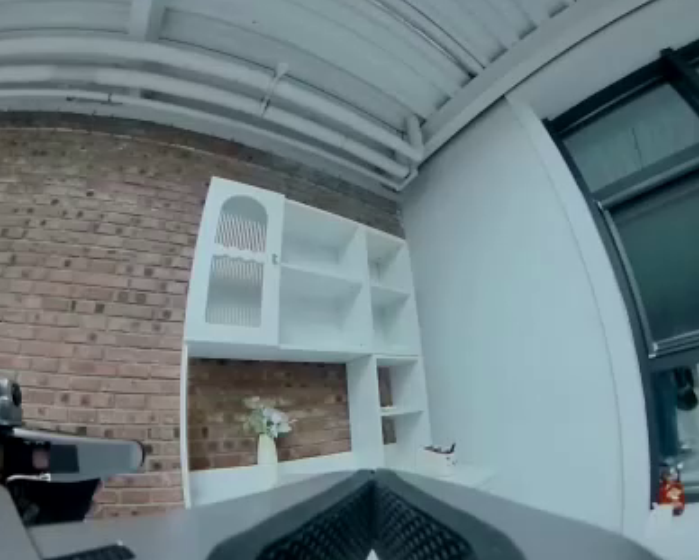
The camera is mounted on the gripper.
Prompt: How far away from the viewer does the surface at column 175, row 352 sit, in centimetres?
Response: About 97.2 centimetres.

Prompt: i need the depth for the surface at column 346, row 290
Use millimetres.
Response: About 1288 millimetres.

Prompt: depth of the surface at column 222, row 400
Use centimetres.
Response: About 99.2 centimetres.

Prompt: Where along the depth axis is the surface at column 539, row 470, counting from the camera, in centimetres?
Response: About 81.3 centimetres.

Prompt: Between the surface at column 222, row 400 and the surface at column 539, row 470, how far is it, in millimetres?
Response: About 1396 millimetres.

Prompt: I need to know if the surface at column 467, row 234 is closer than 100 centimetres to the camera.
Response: No.

